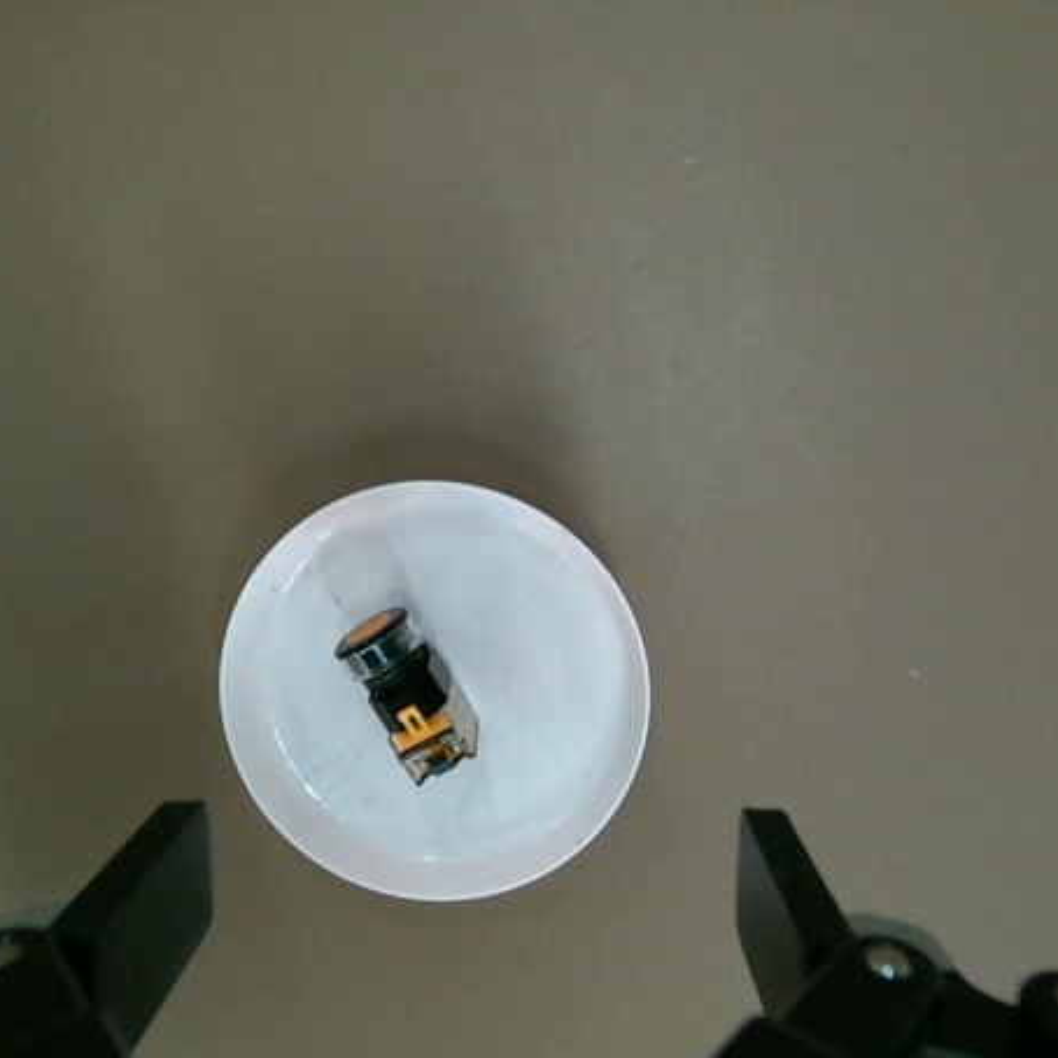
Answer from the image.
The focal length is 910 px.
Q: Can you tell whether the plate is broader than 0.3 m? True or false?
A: False
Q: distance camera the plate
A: 0.392 m
